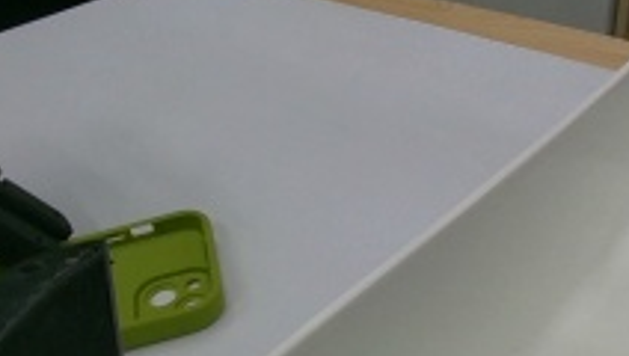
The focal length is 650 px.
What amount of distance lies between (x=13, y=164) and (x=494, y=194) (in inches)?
13.65

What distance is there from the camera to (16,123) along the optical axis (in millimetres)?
477

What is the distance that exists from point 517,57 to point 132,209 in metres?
0.28

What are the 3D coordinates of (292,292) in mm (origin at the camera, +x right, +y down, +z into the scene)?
(-9, 51, 288)

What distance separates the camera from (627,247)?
27.3cm

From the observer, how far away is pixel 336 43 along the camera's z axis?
521 millimetres

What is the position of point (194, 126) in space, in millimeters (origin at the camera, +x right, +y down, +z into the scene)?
(-78, -34, 437)

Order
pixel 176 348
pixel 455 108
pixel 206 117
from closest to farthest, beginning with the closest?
pixel 176 348
pixel 455 108
pixel 206 117

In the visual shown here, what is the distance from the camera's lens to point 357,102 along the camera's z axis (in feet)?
1.42

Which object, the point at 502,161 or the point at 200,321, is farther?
the point at 502,161

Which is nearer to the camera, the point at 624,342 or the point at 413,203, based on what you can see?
the point at 624,342

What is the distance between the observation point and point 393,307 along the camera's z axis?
15.9cm

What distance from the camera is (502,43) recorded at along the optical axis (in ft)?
1.57

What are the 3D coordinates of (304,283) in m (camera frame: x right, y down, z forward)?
(-0.004, 0.048, 0.292)

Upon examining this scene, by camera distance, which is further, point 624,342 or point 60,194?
point 60,194

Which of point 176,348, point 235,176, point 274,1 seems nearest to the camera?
point 176,348

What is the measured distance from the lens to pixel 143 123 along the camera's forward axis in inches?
17.74

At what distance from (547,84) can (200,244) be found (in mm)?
247

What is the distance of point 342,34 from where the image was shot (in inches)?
21.06

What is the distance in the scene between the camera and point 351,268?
11.65 inches

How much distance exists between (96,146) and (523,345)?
0.31 meters

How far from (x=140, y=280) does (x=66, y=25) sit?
42.1 centimetres

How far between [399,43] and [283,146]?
0.530ft
